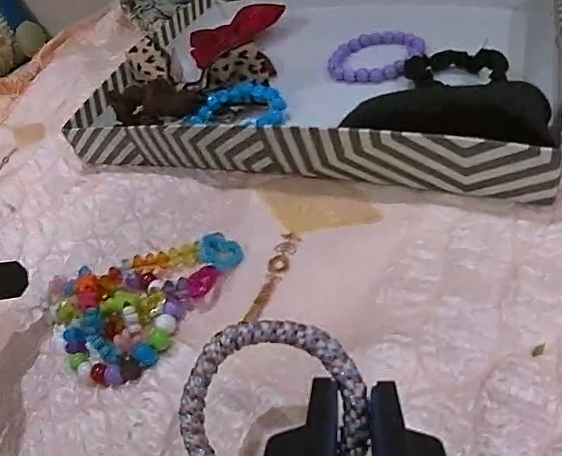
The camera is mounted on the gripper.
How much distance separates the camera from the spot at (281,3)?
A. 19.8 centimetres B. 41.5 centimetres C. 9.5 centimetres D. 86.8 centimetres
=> B. 41.5 centimetres
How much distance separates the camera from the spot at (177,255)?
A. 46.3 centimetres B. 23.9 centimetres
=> B. 23.9 centimetres
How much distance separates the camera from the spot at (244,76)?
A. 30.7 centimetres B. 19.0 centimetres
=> A. 30.7 centimetres
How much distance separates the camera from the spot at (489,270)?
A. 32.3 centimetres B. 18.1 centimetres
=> B. 18.1 centimetres
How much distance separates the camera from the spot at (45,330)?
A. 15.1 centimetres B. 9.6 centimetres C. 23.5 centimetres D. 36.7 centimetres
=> C. 23.5 centimetres
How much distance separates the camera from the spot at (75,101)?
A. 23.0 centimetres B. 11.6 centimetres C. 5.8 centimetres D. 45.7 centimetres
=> D. 45.7 centimetres
